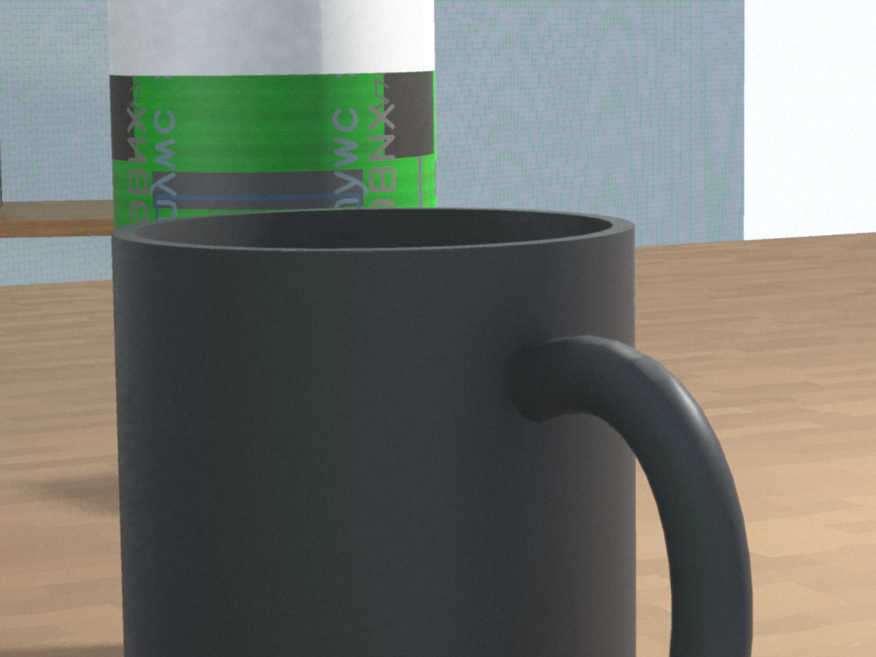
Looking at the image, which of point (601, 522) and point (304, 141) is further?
point (304, 141)

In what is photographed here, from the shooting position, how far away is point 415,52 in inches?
16.92

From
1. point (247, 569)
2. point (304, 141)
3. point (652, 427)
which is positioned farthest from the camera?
point (304, 141)

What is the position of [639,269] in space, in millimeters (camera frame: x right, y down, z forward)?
(103, -30, 1217)

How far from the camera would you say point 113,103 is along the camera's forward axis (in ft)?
1.43

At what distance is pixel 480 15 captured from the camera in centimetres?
470.2

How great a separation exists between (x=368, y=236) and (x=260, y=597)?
0.263 ft

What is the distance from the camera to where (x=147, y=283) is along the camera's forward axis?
31.8 cm

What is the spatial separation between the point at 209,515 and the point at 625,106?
4.82 metres

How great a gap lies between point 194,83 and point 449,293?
4.98 inches

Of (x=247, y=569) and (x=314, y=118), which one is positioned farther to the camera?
(x=314, y=118)

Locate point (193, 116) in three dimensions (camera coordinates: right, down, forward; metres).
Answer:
(-0.043, -0.037, 0.417)

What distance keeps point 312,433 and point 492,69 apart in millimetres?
4468

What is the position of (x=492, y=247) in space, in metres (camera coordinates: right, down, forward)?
(0.007, -0.010, 0.306)

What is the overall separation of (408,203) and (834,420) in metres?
0.34

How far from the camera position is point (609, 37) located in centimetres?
502.6

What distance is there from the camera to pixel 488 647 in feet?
1.02

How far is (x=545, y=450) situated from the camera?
0.31m

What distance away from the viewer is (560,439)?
12.40 inches

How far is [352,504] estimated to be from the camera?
1.005 ft

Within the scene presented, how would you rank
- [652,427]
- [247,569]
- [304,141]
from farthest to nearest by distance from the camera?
1. [304,141]
2. [247,569]
3. [652,427]
